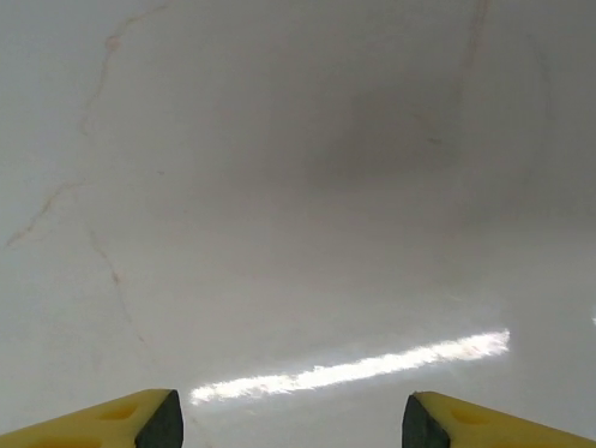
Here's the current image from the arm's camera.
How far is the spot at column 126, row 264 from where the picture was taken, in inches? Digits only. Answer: 6.1
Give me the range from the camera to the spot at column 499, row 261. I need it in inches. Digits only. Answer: 5.1
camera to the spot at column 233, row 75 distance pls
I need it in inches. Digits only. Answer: 5.4
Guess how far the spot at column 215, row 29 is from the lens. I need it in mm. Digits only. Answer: 135
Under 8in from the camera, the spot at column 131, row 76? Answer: yes
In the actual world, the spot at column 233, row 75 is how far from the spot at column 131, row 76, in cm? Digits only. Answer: 3.2
